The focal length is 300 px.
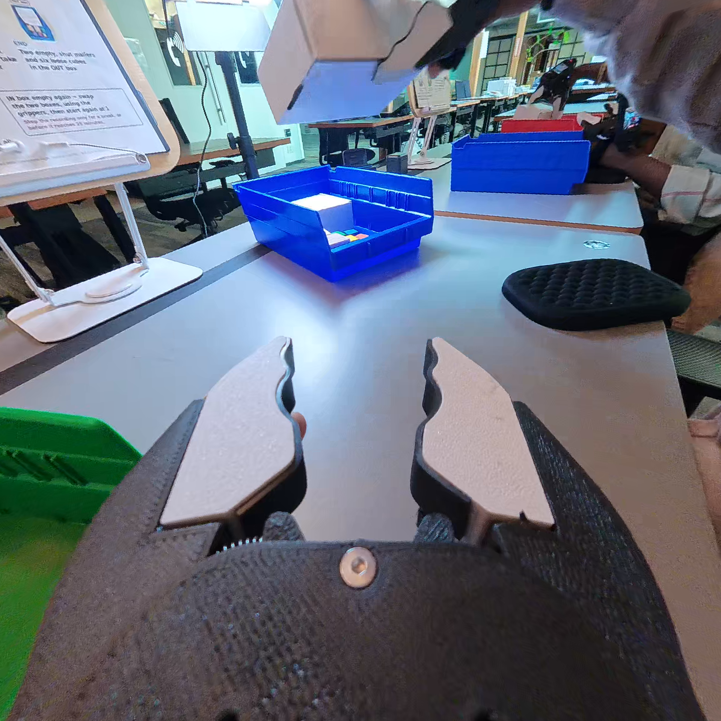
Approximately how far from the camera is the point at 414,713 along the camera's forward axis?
0.120 ft

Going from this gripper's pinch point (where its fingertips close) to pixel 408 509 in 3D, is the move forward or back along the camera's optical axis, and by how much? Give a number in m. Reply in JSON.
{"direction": "forward", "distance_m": 0.051}

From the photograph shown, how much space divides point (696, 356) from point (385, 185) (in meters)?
0.500

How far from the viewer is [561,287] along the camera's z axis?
358 millimetres

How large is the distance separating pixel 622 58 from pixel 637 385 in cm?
29.4

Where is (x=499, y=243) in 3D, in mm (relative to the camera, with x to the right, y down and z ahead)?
(237, -200, 517)

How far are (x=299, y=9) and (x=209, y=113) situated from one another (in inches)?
219.01

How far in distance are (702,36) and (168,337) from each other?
0.570 metres

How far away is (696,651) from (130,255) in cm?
231.4

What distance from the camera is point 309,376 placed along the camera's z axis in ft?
0.972

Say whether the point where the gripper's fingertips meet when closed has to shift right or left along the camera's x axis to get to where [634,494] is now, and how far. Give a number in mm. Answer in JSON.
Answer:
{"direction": "right", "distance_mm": 175}

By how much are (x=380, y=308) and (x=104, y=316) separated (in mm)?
366

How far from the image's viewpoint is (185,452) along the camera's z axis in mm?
74

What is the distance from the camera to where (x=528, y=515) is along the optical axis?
0.062 meters

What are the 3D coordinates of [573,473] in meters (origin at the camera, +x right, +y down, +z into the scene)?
(0.049, 0.026, 0.070)

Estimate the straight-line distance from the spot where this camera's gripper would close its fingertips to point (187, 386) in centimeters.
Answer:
23.1

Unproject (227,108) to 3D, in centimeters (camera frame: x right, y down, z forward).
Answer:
(-197.8, -375.1, 450.7)

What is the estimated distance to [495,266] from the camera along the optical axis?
45.1 centimetres

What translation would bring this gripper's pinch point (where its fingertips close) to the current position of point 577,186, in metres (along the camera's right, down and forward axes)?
(0.540, -0.423, 0.608)

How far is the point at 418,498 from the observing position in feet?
0.251

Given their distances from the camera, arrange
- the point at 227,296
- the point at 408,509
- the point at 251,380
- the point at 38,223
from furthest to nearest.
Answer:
1. the point at 38,223
2. the point at 227,296
3. the point at 408,509
4. the point at 251,380

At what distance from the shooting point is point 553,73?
0.823 m

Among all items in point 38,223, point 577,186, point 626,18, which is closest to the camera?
point 626,18

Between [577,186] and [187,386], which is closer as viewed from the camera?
[187,386]

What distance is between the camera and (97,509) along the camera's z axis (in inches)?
7.13

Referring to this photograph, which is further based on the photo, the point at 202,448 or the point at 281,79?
the point at 281,79

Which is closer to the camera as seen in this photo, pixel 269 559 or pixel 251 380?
pixel 269 559
